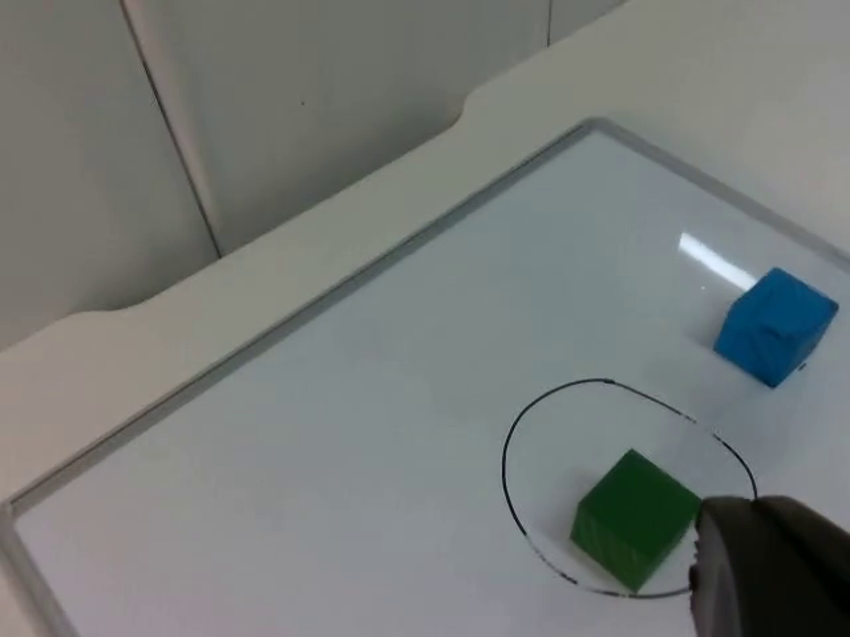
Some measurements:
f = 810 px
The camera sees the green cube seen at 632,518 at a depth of 45 cm.
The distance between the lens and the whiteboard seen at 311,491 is 52 cm.
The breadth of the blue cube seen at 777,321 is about 6 cm.
